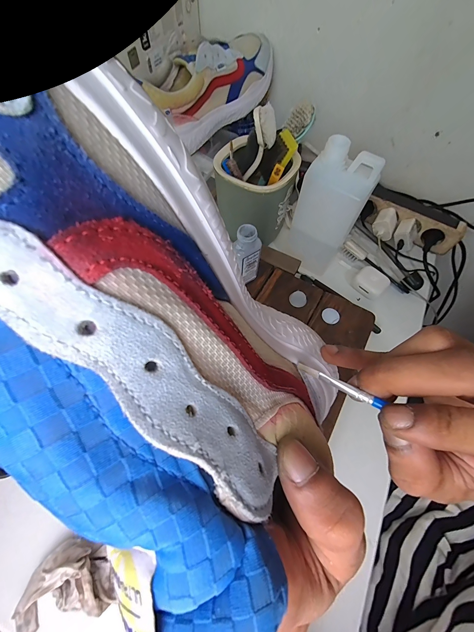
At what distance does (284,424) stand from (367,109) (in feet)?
2.081

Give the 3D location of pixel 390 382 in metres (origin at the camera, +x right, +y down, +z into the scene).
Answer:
(0.072, 0.031, 0.122)

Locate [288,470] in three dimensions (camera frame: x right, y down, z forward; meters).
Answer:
(0.019, 0.058, 0.097)

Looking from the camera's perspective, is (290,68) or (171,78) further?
(290,68)

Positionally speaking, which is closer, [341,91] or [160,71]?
[160,71]

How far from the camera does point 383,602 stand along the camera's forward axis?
321 mm

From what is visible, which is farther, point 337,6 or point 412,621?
point 337,6

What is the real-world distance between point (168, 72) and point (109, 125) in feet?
1.620

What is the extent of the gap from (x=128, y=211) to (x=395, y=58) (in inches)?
23.99

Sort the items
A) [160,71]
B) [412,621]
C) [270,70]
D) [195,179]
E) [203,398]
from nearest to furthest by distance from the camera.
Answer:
[203,398]
[195,179]
[412,621]
[160,71]
[270,70]

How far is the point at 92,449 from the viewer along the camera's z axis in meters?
0.061

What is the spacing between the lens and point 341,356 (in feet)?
0.554

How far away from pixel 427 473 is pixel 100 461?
0.137m

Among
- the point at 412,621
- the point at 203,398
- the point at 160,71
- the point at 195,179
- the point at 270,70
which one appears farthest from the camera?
the point at 270,70

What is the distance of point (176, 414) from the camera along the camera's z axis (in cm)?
6.8

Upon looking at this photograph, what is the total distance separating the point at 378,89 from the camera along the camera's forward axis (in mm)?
471

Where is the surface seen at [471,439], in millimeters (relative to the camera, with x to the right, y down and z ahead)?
(88, 46, 98)

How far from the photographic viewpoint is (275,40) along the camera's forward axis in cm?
47.6

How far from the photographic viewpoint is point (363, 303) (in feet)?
1.534

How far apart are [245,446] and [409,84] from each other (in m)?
0.641

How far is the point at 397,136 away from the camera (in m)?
0.513

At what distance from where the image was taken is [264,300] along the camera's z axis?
41.6 cm

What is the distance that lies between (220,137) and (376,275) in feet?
1.279
